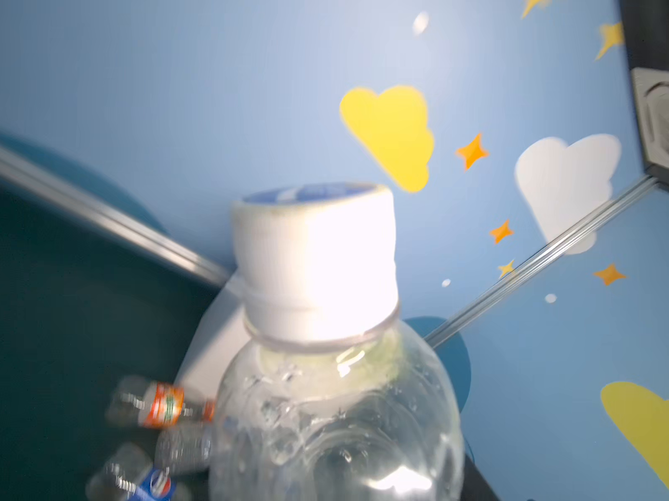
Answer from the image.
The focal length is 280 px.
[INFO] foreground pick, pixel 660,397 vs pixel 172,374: pixel 172,374
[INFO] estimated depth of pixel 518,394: 0.715 m
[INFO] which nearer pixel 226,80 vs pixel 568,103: pixel 226,80
